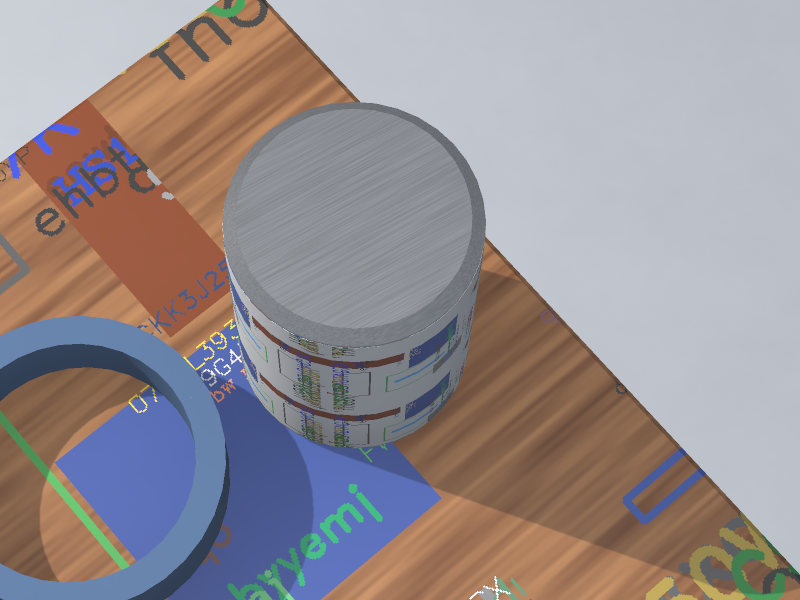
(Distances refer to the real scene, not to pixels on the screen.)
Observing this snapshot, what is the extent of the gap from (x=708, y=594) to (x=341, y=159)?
18.8 centimetres

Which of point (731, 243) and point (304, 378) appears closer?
point (304, 378)

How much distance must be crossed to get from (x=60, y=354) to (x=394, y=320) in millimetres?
143

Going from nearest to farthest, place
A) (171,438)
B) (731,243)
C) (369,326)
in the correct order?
(369,326) < (171,438) < (731,243)

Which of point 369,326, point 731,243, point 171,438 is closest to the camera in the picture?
point 369,326

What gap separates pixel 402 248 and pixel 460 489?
119mm

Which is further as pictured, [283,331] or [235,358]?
[235,358]

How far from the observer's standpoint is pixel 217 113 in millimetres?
748

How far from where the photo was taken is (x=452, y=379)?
0.691 meters

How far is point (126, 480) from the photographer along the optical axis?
2.310 feet

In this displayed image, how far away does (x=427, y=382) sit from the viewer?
664mm

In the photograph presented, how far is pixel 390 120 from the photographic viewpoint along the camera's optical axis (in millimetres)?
628

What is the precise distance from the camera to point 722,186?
171.9 cm

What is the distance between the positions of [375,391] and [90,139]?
0.516 ft

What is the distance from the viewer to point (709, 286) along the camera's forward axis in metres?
1.691

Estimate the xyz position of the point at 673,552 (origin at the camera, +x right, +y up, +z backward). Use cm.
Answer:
(8.6, -8.0, -70.0)

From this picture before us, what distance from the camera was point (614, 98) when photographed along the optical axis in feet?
5.718

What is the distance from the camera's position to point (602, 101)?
1742mm

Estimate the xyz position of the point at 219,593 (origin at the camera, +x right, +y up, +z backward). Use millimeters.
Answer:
(-56, -92, -693)

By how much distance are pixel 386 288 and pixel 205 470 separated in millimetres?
106

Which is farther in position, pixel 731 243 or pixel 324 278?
pixel 731 243

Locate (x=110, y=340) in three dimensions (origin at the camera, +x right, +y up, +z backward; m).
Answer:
(-0.091, -0.013, -0.695)

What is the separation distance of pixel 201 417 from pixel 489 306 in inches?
4.13
